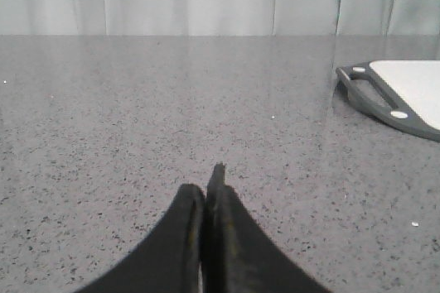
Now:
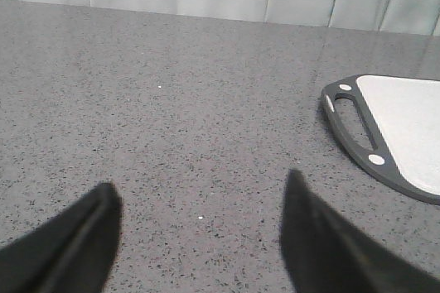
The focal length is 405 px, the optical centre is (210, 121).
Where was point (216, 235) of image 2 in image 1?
[240, 176]
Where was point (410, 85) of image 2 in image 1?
[425, 65]
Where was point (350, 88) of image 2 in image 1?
[363, 69]
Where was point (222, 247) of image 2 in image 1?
[247, 184]
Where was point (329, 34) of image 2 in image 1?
[337, 39]
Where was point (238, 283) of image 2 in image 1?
[266, 209]
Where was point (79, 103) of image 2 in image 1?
[98, 96]
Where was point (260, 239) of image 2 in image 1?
[286, 177]
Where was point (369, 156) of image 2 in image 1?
[392, 113]
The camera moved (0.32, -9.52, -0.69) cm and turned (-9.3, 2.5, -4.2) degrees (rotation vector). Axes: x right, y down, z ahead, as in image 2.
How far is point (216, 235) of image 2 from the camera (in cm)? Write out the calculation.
In image 1: (240, 176)
Lens distortion: small
With the camera's turn undone = (240, 176) rotated by (9.3, -2.5, 4.2) degrees = (220, 111)
Parallax in y = 111 - 235 = -124 px
Pixels from centre = 111 - 121 = -10 px
Depth = (focal length * move down - pixels from centre * move ahead) / parallax = (405 * (-9.52) - (-10) * (-0.69)) / (-124) = (-3855.6 - 6.9) / (-124) = -3862.5 / (-124) = 31.1 cm
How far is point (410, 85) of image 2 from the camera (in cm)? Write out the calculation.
In image 1: (425, 65)
Lens distortion: small
With the camera's turn undone = (425, 65) rotated by (9.3, -2.5, 4.2) degrees = (415, 14)
Parallax in y = 14 - 85 = -71 px
Pixels from centre = 14 - 121 = -107 px
Depth = (focal length * move down - pixels from centre * move ahead) / parallax = (405 * (-9.52) - (-107) * (-0.69)) / (-71) = (-3855.6 - 73.83) / (-71) = -3929.43 / (-71) = 55.3 cm
